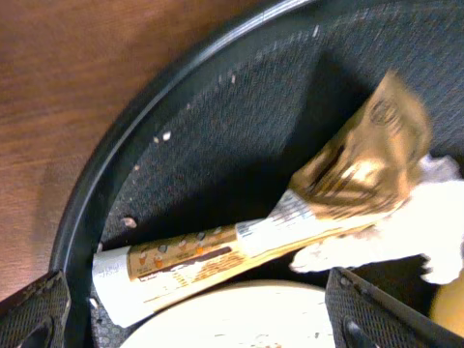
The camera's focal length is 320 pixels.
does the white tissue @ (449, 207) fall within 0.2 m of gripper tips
Yes.
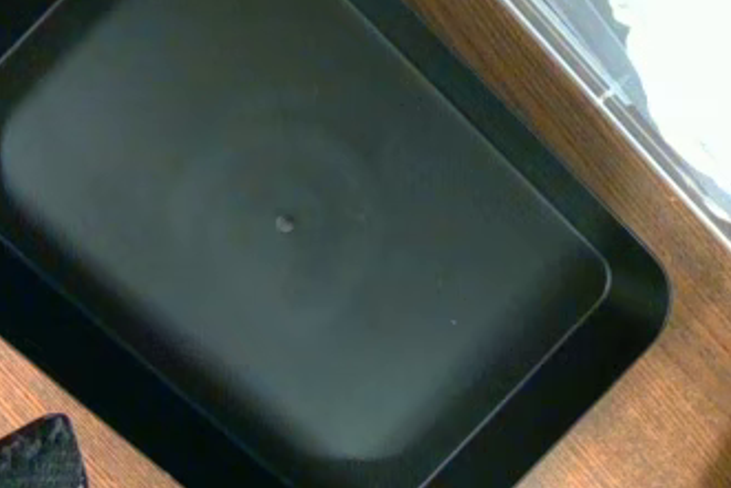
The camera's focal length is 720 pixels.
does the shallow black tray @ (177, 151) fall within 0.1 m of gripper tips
No.
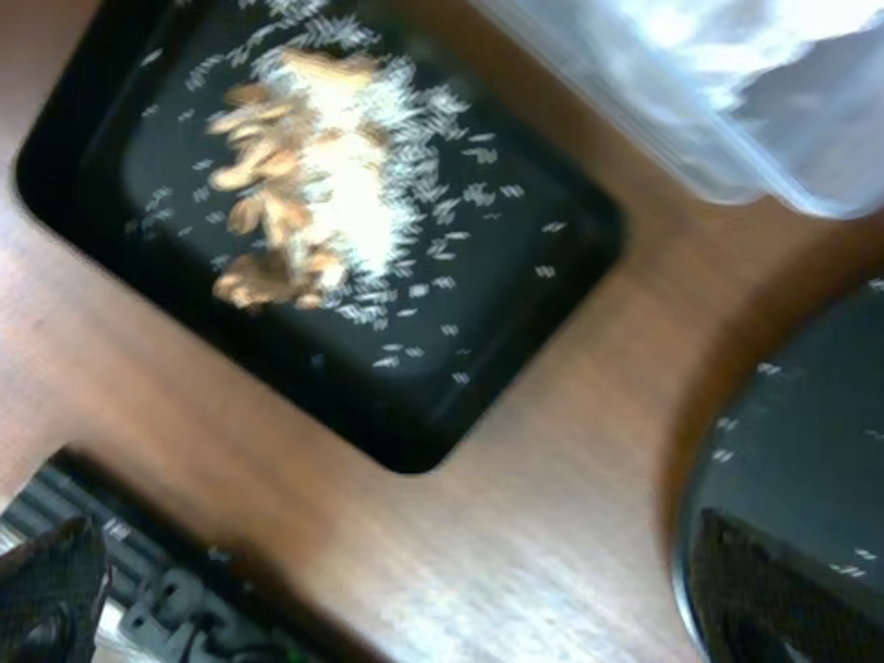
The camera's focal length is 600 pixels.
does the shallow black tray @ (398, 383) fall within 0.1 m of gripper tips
No.
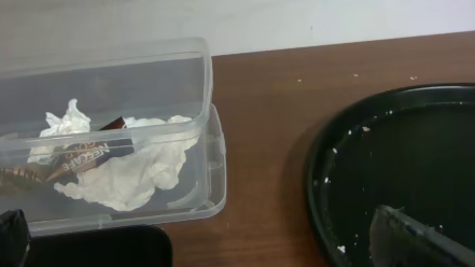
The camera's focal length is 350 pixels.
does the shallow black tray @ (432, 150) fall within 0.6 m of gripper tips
Yes.
